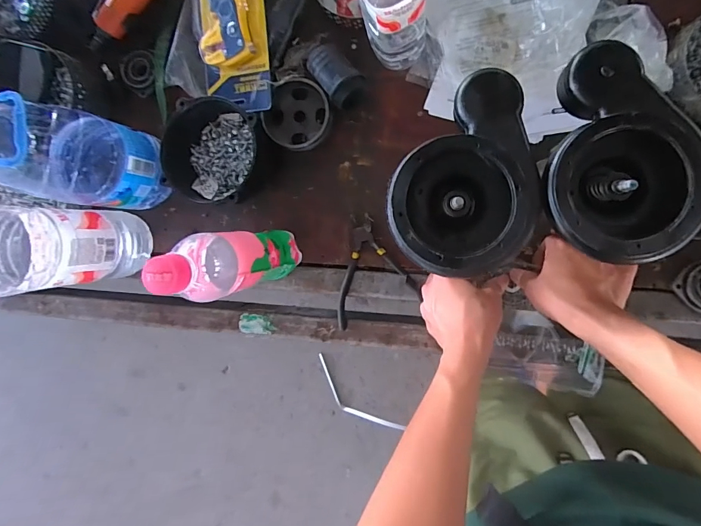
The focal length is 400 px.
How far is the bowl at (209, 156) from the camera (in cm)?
50.6
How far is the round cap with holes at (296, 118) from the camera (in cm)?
50.8
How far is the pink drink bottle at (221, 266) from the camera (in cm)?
41.3
